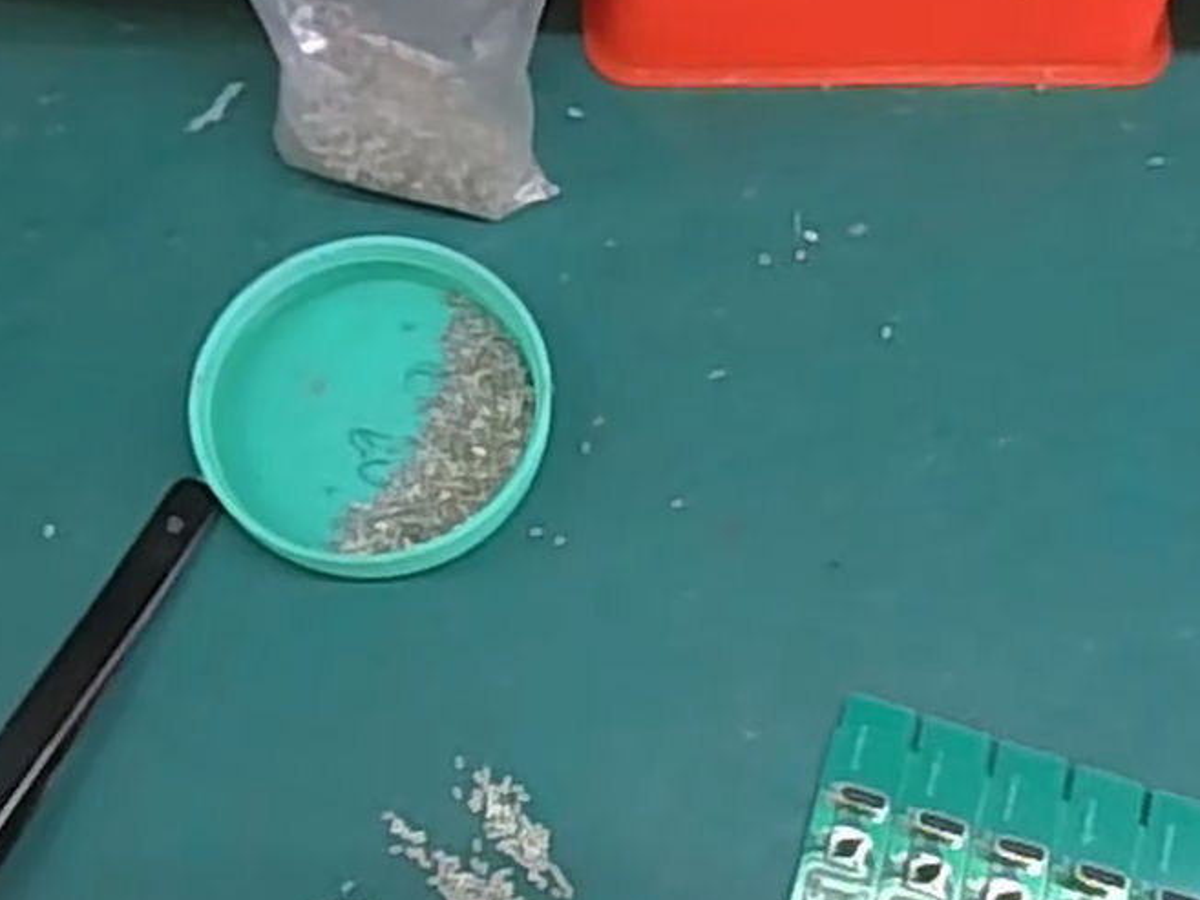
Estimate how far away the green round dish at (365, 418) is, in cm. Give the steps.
Edges: (185, 409), (552, 409)
True size ≈ 7.1 cm
Size in pixels = 552 - 185 = 367 px
Focal length ≈ 1430 px
Depth = focal length × true size / size in pixels = 1430 × 7.1 / 367 = 27.7 cm
